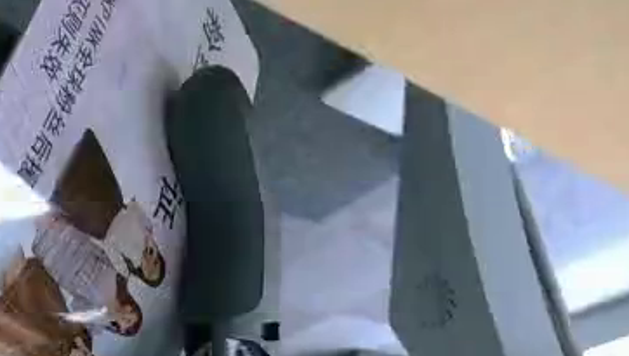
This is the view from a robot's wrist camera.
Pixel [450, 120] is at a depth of 1.39 metres.
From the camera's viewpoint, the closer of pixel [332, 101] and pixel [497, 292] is pixel [497, 292].
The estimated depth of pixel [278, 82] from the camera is 1.49 metres.
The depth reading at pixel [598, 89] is 0.35 metres.
